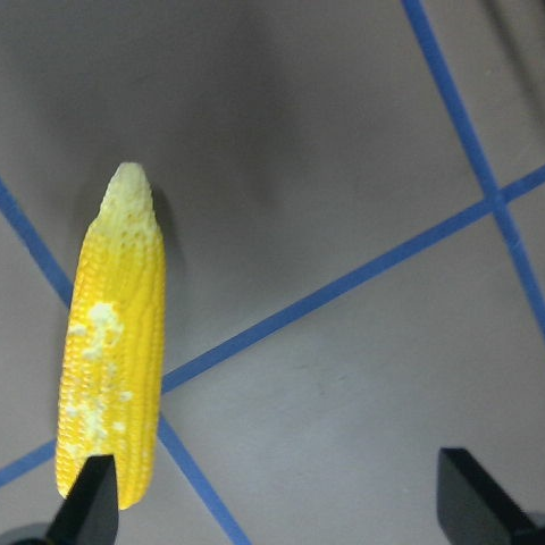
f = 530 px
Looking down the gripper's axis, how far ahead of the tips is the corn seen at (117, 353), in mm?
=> 99 mm in the pointing direction.
